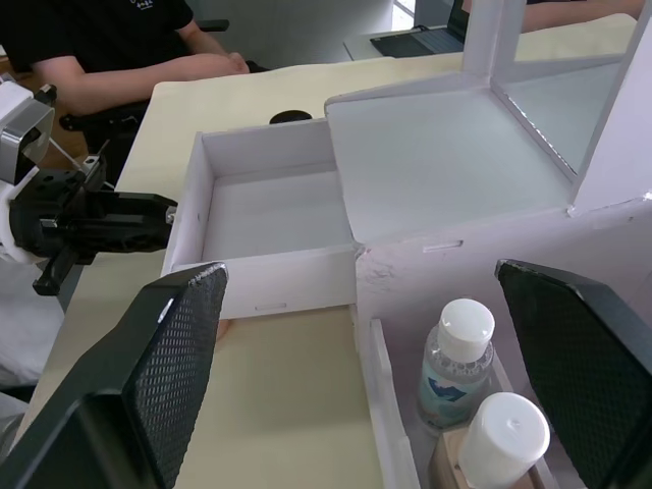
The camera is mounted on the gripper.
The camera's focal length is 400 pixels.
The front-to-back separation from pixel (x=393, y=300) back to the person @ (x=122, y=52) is 67.2 centimetres.
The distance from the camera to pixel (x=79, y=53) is 84.0 centimetres.
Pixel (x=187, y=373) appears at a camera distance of 7.5 centimetres.
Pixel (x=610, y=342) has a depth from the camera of 6.4 centimetres.
